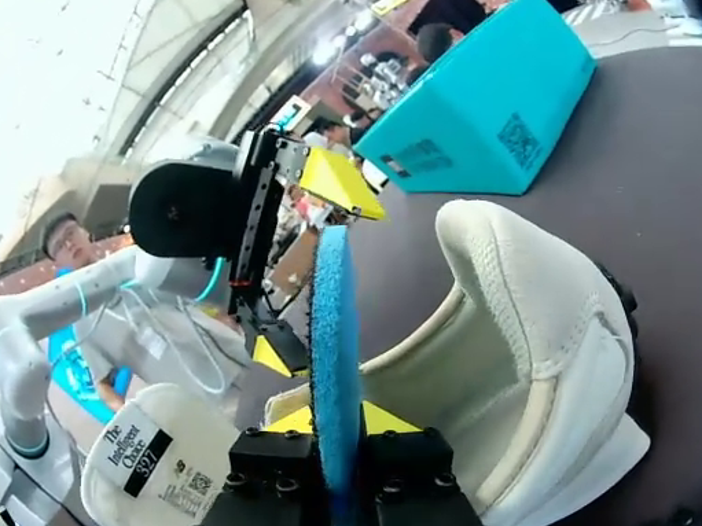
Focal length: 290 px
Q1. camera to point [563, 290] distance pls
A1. Approx. 6.3 cm.

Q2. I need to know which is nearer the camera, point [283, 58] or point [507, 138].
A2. Point [507, 138].

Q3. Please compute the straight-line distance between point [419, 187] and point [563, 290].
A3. Approx. 44.1 cm.

